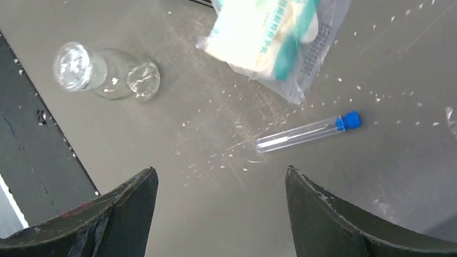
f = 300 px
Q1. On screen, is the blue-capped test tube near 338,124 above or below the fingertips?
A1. above

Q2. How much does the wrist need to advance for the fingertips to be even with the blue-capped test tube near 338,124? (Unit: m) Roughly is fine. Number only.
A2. 0.08

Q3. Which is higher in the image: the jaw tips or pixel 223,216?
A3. the jaw tips

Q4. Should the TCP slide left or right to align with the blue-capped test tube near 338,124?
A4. right

